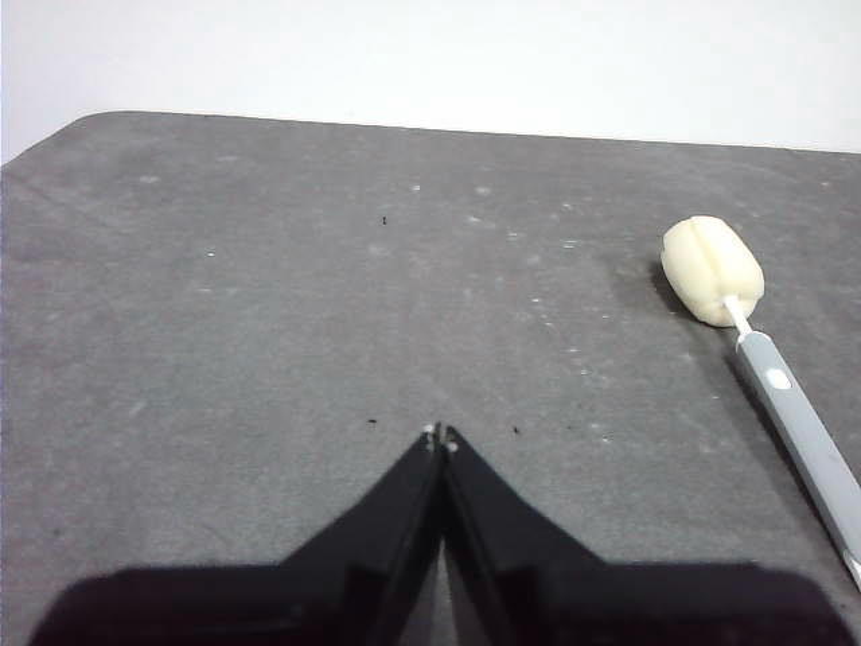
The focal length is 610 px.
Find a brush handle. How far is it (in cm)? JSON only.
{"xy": [832, 485], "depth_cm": 27.3}
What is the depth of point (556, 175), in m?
0.625
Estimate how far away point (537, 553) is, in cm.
8.1
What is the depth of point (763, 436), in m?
0.318
